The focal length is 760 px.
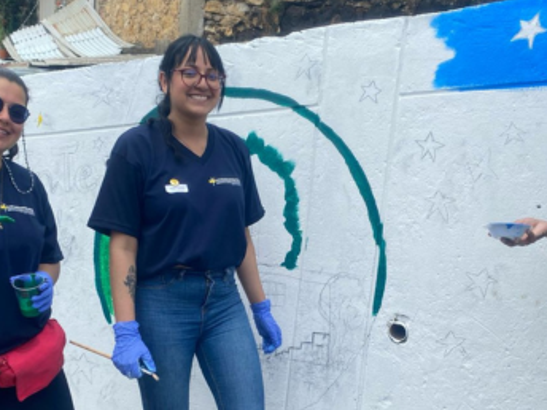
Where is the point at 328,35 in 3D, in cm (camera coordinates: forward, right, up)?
(297, 21, 66)

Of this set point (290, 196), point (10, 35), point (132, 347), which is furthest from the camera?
point (10, 35)

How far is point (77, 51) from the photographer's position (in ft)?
29.1

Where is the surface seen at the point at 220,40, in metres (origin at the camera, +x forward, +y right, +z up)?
(8.27, -0.58, 1.79)

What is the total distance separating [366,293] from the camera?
286cm

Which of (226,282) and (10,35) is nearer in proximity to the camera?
(226,282)

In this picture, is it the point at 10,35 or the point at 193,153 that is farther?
the point at 10,35

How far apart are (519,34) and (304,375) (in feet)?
4.93

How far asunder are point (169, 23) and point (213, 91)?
5871mm

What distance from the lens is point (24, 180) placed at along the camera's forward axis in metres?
2.66

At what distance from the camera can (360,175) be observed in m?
2.89

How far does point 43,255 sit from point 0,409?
55cm

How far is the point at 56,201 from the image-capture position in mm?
3736

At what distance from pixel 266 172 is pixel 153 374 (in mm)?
1012

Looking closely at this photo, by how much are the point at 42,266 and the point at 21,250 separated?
0.21m

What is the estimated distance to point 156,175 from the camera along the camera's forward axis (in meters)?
2.53

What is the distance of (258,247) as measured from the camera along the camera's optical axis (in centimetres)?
314

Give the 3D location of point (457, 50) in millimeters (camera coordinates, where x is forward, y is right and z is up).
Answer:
(2676, 646, 545)

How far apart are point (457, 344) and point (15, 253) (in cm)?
153

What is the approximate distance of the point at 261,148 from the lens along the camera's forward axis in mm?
3137

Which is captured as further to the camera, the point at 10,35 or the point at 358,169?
the point at 10,35

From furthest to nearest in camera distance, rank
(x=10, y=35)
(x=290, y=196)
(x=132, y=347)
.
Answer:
(x=10, y=35), (x=290, y=196), (x=132, y=347)

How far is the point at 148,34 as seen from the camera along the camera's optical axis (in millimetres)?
8558
